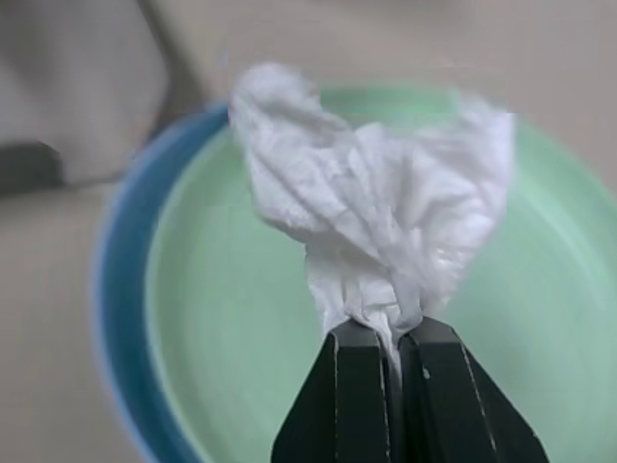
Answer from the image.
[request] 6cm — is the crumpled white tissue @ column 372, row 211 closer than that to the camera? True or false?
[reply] false
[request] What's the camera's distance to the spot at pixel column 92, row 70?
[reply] Its depth is about 24.2cm.
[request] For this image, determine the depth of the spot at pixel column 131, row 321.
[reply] Estimated at 17.9cm.
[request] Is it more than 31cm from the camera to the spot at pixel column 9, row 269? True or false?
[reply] false
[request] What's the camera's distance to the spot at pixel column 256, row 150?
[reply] Roughly 10.1cm from the viewpoint.
